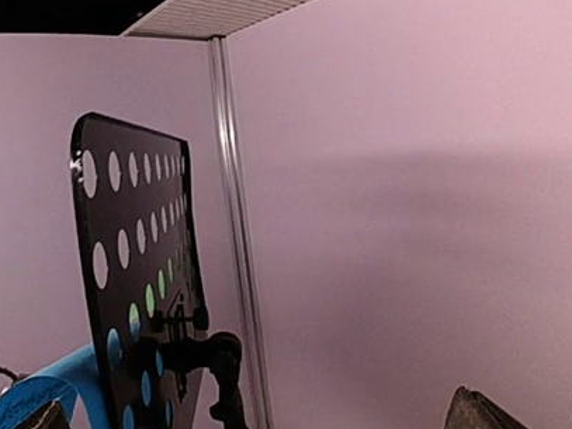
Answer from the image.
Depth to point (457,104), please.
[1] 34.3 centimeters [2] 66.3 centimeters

[2]

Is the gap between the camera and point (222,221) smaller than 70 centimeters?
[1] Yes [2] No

[2]

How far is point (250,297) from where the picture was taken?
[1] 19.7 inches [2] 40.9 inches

[2]

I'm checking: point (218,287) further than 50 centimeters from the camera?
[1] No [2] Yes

[2]

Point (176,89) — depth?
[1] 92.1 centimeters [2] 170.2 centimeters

[1]

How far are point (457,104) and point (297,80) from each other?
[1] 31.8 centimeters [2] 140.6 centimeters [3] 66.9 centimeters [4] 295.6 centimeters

[1]

